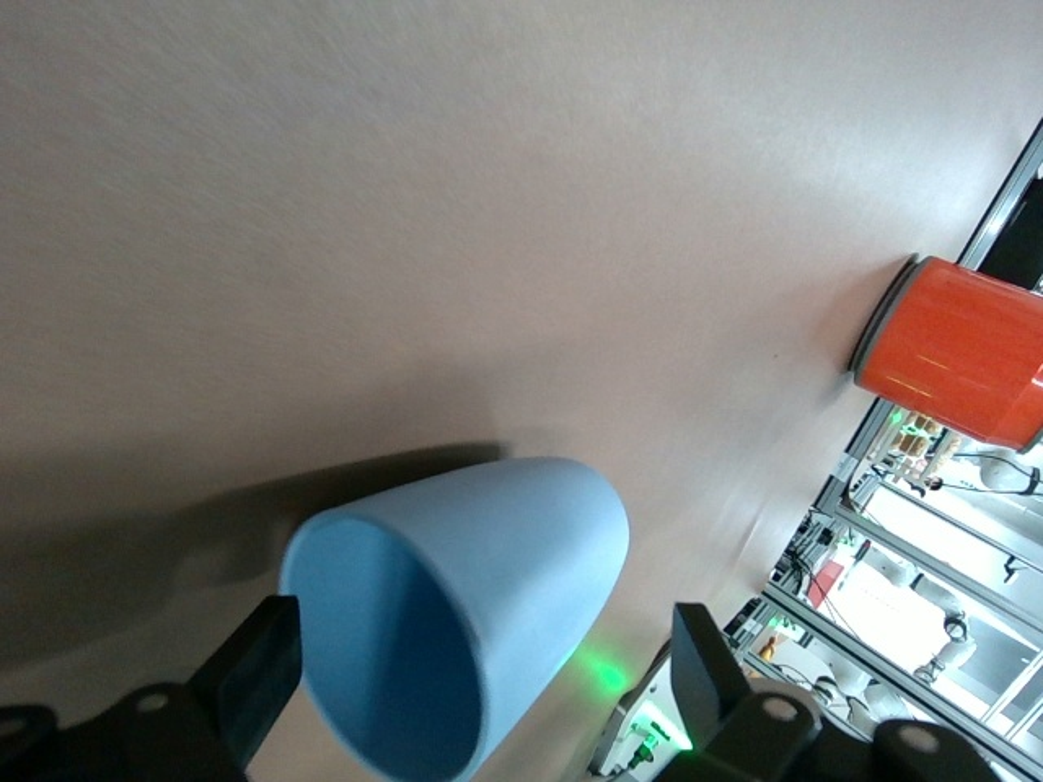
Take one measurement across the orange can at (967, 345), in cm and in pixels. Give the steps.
Actual span ≈ 16.7 cm
Edges: (937, 418), (994, 281)
Span in pixels = sqrt((994 - 937)^2 + (418 - 281)^2) = 148 px
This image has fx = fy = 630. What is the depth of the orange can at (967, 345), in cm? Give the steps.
Depth = focal length * actual span / span in pixels = 630 * 16.7 / 148 = 71.1 cm
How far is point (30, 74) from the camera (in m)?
0.091
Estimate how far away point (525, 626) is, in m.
0.158
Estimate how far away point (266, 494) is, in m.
0.165
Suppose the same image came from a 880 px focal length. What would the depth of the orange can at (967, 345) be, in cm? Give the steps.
Depth = focal length * actual span / span in pixels = 880 * 16.7 / 148 = 99.3 cm
